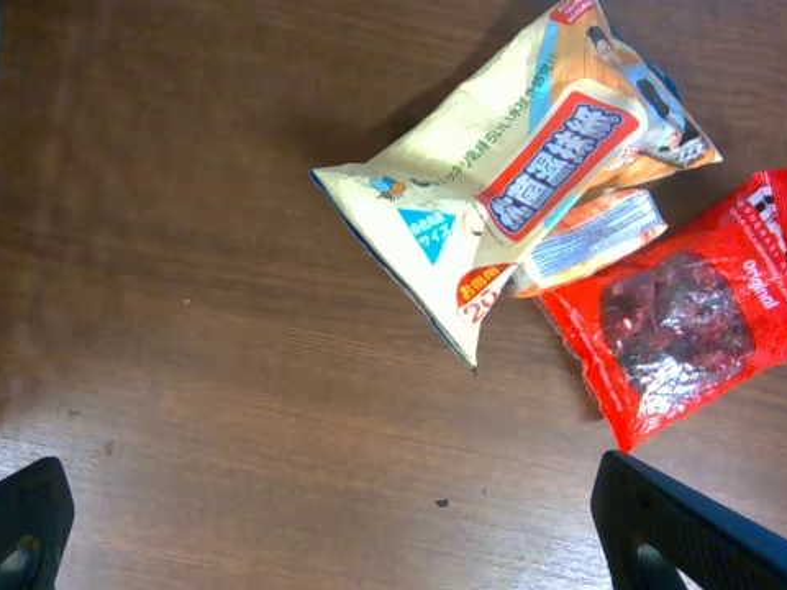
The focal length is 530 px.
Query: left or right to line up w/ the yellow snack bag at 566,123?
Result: Right
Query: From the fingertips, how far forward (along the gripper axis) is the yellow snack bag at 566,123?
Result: Around 22.1 cm
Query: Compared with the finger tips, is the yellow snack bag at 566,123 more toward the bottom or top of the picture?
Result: Top
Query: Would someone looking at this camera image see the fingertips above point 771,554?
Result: Yes
